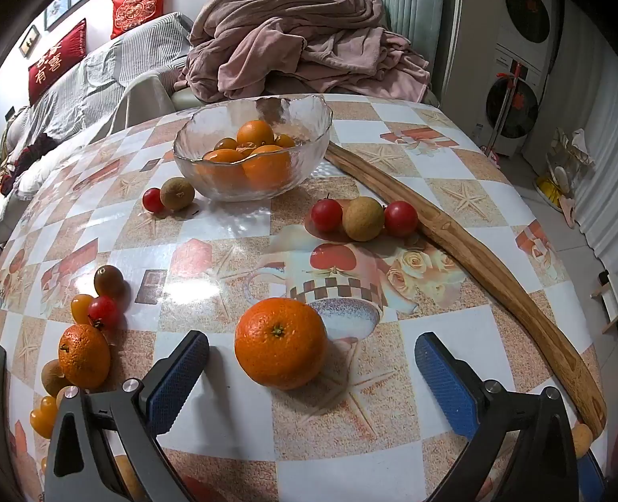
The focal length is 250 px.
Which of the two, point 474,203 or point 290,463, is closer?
point 290,463

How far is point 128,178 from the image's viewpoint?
21.5 cm

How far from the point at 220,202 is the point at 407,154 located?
183 millimetres

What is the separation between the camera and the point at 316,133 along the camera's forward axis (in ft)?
0.65

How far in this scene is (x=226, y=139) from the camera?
0.20 m

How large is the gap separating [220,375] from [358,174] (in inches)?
6.59

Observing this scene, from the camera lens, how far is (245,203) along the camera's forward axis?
17.5cm

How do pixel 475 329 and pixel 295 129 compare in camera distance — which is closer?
pixel 475 329

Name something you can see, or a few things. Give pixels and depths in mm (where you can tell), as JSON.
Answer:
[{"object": "smaller orange", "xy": [84, 361]}, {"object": "large orange", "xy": [281, 343], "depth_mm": 82}, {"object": "glass bowl", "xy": [312, 149]}, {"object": "pink blanket", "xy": [301, 46]}, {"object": "patterned table", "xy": [229, 229], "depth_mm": 159}]

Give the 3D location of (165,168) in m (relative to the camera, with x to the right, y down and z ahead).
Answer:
(-0.152, -0.089, 0.219)

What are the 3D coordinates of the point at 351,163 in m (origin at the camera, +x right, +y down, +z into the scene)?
(0.035, -0.073, 0.193)

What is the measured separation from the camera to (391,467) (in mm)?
71

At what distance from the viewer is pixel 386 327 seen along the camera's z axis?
0.12 meters

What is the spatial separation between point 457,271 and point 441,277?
14mm

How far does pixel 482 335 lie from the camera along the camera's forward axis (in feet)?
0.35

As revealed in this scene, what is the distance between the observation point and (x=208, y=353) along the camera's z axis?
0.350 feet

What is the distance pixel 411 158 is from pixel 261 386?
0.757ft

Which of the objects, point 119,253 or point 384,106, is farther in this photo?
point 384,106
